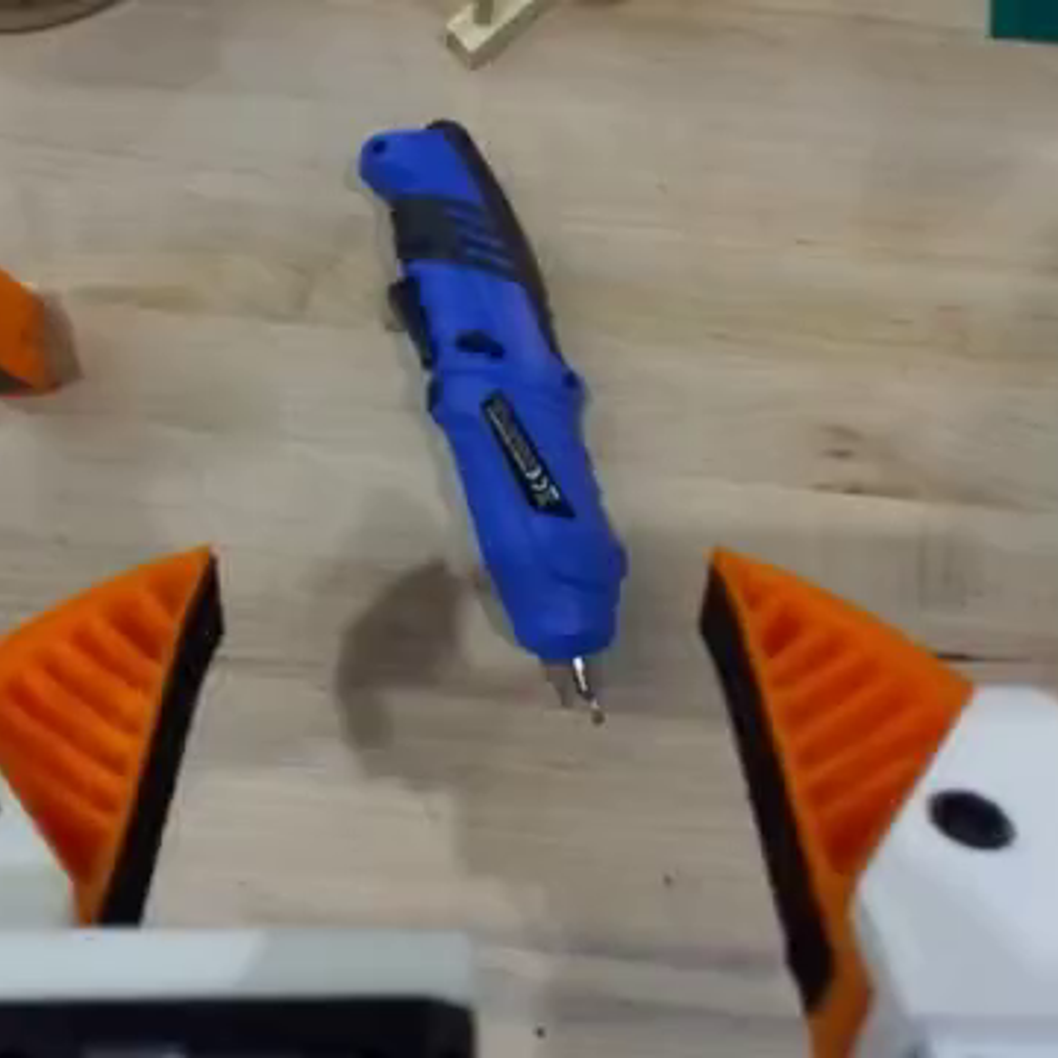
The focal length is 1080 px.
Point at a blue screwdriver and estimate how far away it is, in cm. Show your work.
Location: (468, 298)
Edge pixels: (409, 130), (599, 652)
Size in the image = √((599 - 409)² + (652 - 130)²) = 556 px
Physical size ≈ 19.9 cm
Depth = focal length · physical size / size in the image = 1080 · 19.9 / 556 = 38.7 cm
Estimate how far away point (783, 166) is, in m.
0.423
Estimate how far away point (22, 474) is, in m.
0.417
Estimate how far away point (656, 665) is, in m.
0.405
